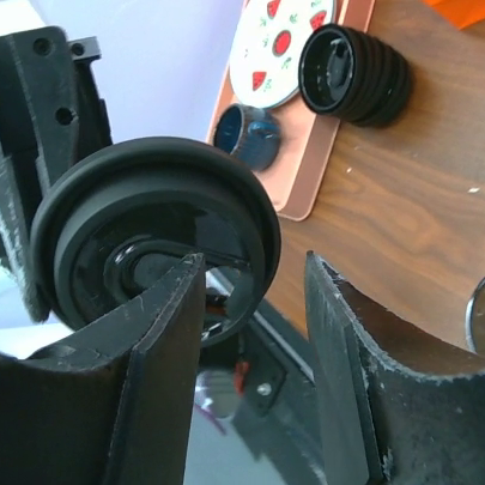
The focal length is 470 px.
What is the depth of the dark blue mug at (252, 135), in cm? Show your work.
Actual span ≈ 8.9 cm
Edge pixels: (222, 116), (277, 152)
Span in the image = √((277 − 222)² + (152 − 116)²) = 66 px
Depth = focal length × actual span ÷ span in the image = 470 × 8.9 ÷ 66 = 63.4 cm
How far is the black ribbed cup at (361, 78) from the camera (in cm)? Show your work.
Actual span ≈ 11.8 cm
Edge pixels: (300, 61), (411, 92)
Span in the image = √((411 − 300)² + (92 − 61)²) = 115 px
Depth = focal length × actual span ÷ span in the image = 470 × 11.8 ÷ 115 = 48.2 cm
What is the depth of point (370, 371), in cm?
6.6
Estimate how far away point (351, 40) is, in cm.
44.4
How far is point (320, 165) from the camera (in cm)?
56.5
